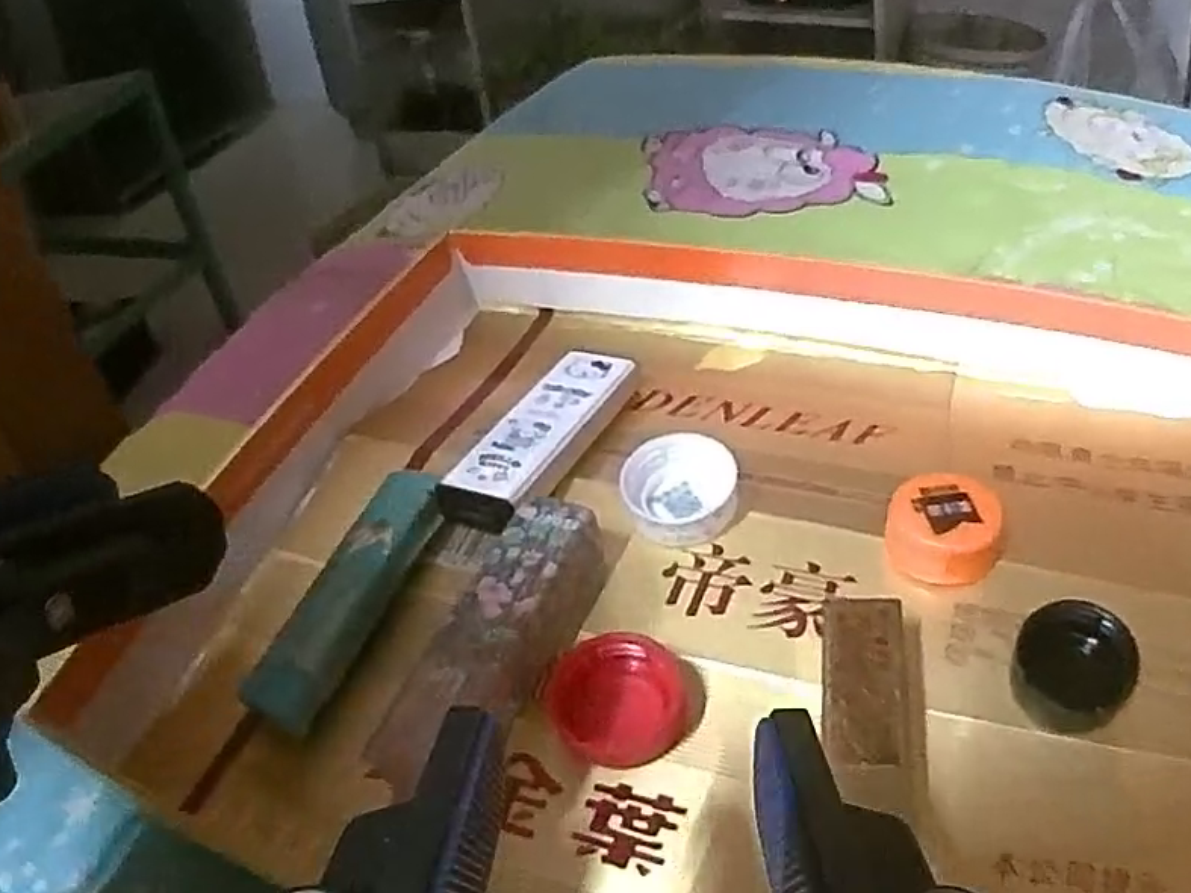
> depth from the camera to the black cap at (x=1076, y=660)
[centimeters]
Around 19 centimeters
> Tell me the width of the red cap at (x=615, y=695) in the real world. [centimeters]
Around 3 centimeters
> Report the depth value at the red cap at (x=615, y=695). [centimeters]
Around 21 centimeters
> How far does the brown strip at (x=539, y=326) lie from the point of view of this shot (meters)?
Around 0.34 meters
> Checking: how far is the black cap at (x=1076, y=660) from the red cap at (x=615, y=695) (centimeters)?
Around 10 centimeters
